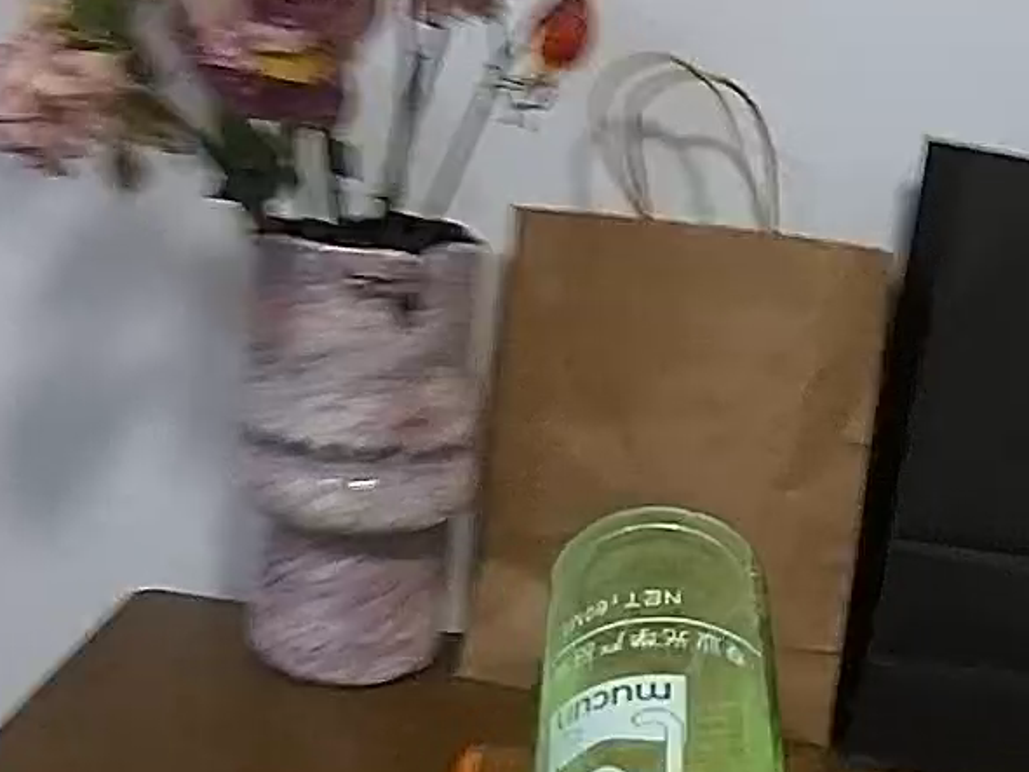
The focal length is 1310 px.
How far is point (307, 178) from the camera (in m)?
0.635
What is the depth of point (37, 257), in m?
0.742
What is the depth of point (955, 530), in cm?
65.8
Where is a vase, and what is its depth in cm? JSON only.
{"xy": [356, 358], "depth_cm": 62.6}
